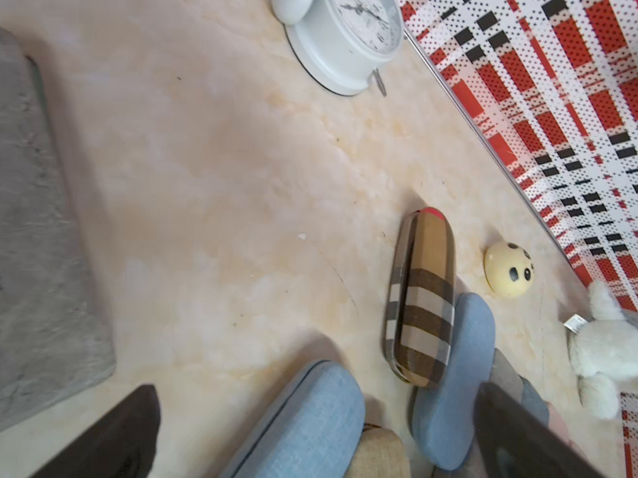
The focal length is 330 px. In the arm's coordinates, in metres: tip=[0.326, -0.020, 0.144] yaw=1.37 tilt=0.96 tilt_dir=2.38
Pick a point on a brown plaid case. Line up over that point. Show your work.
Brown plaid case: at (421, 301)
Going straight down, the gripper lands at: (182, 361)
Offset right in the image ≈ 0.183 m
Offset up in the image ≈ 0.038 m
Image right, in the arm's axes = (cos(yaw), sin(yaw)) = (cos(1.37), sin(1.37)) = (0.199, 0.980)
Image up, in the arm's axes = (-sin(yaw), cos(yaw)) = (-0.980, 0.199)
Move = offset right * image right + offset up * image up = 0.183 * (0.199, 0.980) + 0.038 * (-0.980, 0.199) = (-0.001, 0.187) m
New position = tip + move = (0.326, -0.020) + (-0.001, 0.187) = (0.325, 0.167) m
Length of the move = sqrt((-0.001)^2 + 0.187^2) = 0.187 m
Lined up to begin with (within 0.02 m)? 0.187 >= 0.02, so no
